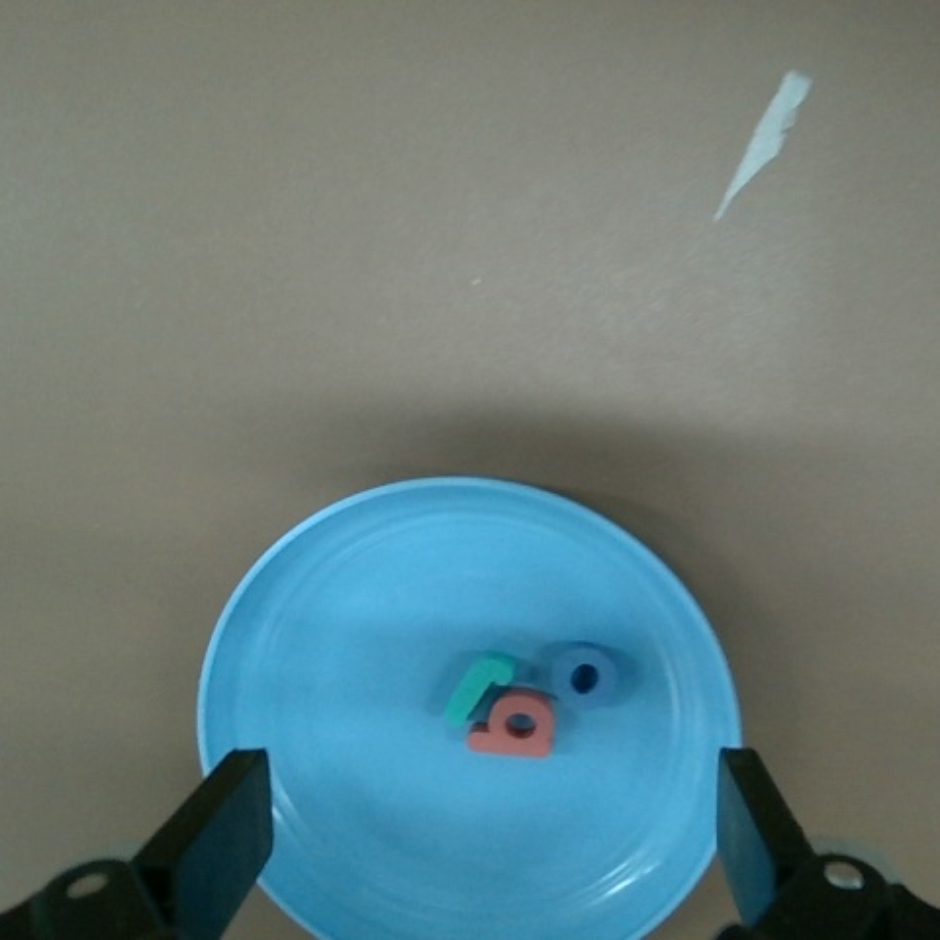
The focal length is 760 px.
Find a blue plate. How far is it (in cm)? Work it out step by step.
Position in the image: (410, 833)
Edge pixels: (198, 708), (735, 708)
Apparent size = 735 - 198 = 537 px
Actual size ~ 19.5 cm
Distance from the camera = focal length * actual size / apparent size = 760 * 19.5 / 537 = 27.6 cm
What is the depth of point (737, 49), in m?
0.259
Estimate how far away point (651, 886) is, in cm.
28.1
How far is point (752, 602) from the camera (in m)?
0.287
